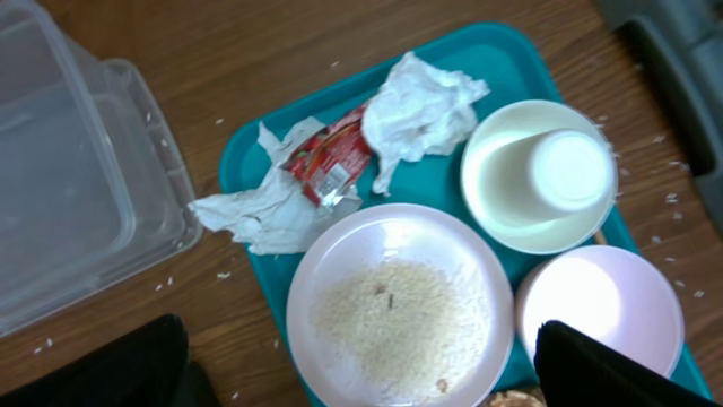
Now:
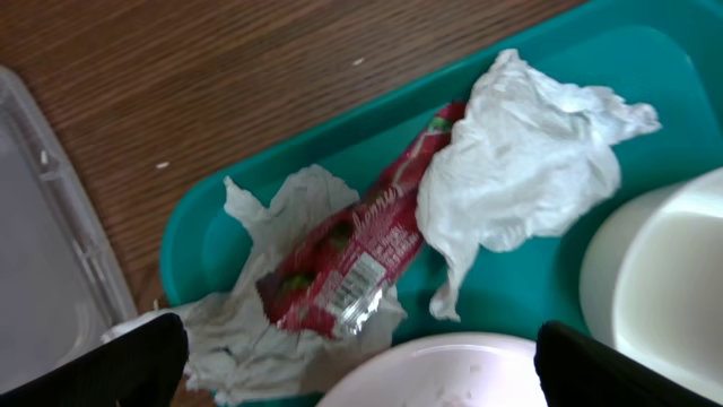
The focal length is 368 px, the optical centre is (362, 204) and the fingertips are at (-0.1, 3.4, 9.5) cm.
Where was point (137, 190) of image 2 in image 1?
[203, 136]
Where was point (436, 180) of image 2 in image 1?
[372, 110]
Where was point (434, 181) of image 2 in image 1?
[370, 111]
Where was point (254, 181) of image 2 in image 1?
[275, 127]
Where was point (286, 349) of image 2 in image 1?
[291, 222]
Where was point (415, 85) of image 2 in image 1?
[365, 73]
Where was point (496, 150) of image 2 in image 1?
[400, 96]
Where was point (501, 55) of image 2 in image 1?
[405, 54]
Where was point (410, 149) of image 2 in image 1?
[361, 105]
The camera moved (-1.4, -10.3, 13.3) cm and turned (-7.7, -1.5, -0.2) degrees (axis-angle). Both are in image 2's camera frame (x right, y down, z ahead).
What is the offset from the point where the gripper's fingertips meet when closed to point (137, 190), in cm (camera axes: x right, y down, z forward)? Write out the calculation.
Same point in image 1: (203, 136)
Lens distortion: small
Without the rotation = (203, 136) rotated by (7.7, 1.5, 0.2) degrees = (209, 84)
Shift in y = 84 - 190 = -106 px
Pixels from centre = 84 - 204 = -120 px
Depth = (focal length × move down - pixels from centre × move ahead) / shift = (368 × (-10.3) - (-120) × 13.3) / (-106) = (-3790.4 - (-1596)) / (-106) = -2194.4 / (-106) = 20.7 cm
Right of the camera = (x - centre x) × depth / focal length = (137 - 362) × 20.7 / 368 = -12.7 cm
Down from the camera = (y - centre y) × depth / focal length = (190 - 204) × 20.7 / 368 = -0.8 cm
Offset = (right, down, depth) - fingertips = (-12.7, -0.8, 20.7) - (-0.1, 3.4, 9.5) = (-12.6, -4.2, 11.2) cm
Between the fingers? no
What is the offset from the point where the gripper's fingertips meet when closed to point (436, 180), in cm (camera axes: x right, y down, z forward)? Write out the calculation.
Same point in image 1: (372, 110)
Lens distortion: small
Without the rotation = (372, 110) rotated by (7.7, 1.5, 0.2) degrees = (383, 55)
Shift in y = 55 - 180 = -125 px
Pixels from centre = 55 - 204 = -149 px
Depth = (focal length × move down - pixels from centre × move ahead) / shift = (368 × (-10.3) - (-149) × 13.3) / (-125) = (-3790.4 - (-1981.7)) / (-125) = -1808.7 / (-125) = 14.5 cm
Right of the camera = (x - centre x) × depth / focal length = (436 - 362) × 14.5 / 368 = 2.9 cm
Down from the camera = (y - centre y) × depth / focal length = (180 - 204) × 14.5 / 368 = -0.9 cm
Offset = (right, down, depth) - fingertips = (2.9, -0.9, 14.5) - (-0.1, 3.4, 9.5) = (3.0, -4.3, 5.0) cm
Between the fingers? no
